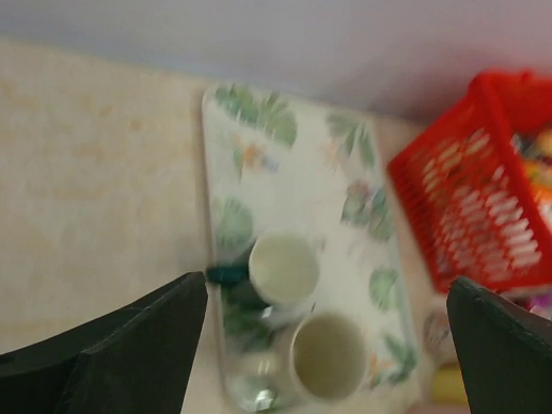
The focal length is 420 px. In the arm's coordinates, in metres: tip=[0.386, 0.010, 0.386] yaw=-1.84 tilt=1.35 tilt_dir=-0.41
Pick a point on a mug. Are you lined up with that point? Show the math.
Mug: pixel (274, 274)
Where the gripper would land, going straight down: (145, 379)
Gap right in the image ~ 0.093 m
Gap up in the image ~ 0.100 m
Image right, in the arm's axes = (cos(yaw), sin(yaw)) = (cos(-1.84), sin(-1.84)) = (-0.266, -0.964)
Image up, in the arm's axes = (-sin(yaw), cos(yaw)) = (0.964, -0.266)
Move = gap right * image right + gap up * image up = 0.093 * (-0.266, -0.964) + 0.100 * (0.964, -0.266) = (0.072, -0.116) m
Target = tip + move = (0.386, 0.010) + (0.072, -0.116) = (0.458, -0.106) m
Length of the move = sqrt(0.072**2 + (-0.116)**2) = 0.137 m
Lined up (within 0.02 m)? 0.137 >= 0.02, so no
